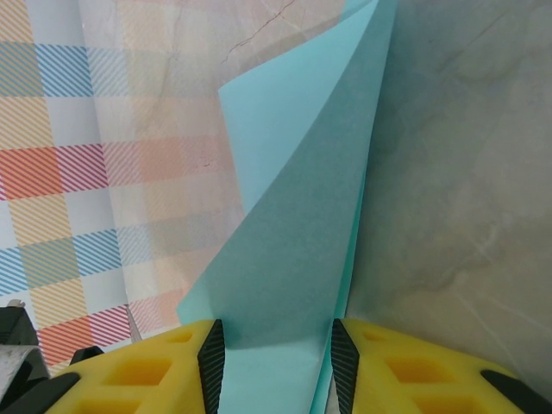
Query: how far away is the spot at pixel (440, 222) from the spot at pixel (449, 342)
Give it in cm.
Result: 2.7 centimeters
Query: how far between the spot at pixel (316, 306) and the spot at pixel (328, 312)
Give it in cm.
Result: 0.4 centimeters
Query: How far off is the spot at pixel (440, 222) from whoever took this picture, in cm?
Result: 7.2 centimeters
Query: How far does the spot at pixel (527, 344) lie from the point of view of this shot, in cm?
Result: 6.1 centimeters
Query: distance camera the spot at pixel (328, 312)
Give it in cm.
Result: 10.0 centimeters
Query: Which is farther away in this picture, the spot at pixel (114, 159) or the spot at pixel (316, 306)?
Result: The spot at pixel (114, 159)
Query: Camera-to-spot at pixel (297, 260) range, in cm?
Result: 9.4 centimeters
